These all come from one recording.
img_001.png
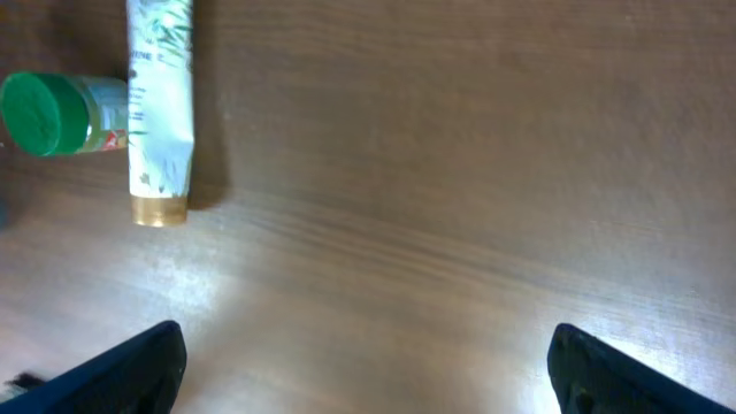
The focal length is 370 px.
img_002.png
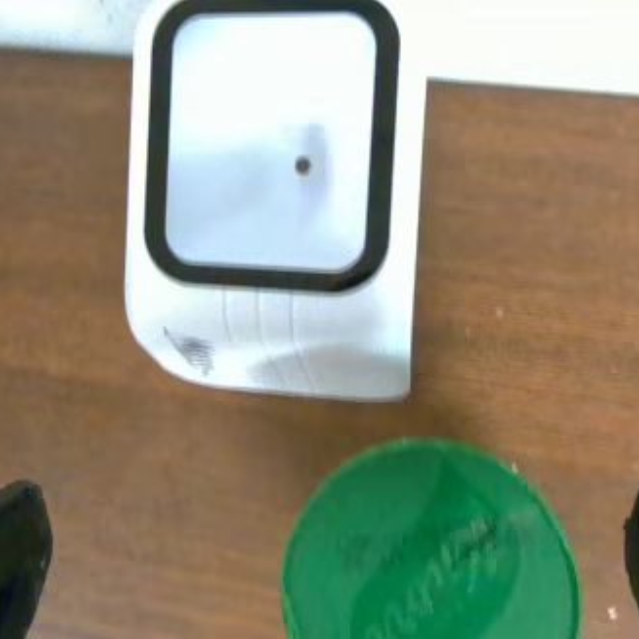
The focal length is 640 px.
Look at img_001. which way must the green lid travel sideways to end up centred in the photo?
right
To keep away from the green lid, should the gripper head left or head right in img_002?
left
